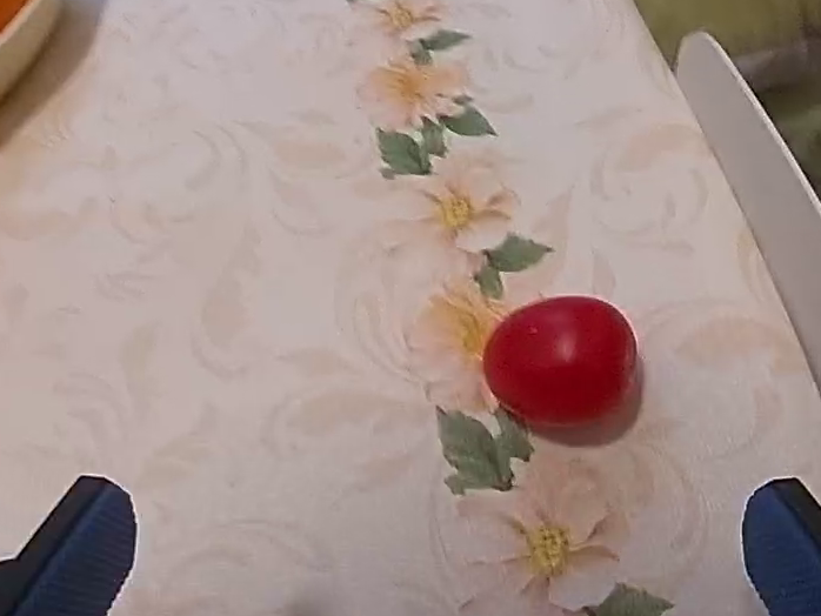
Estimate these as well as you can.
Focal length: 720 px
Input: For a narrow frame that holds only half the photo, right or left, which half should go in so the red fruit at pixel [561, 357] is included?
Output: right
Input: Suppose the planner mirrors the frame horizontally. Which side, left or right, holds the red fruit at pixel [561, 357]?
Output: left
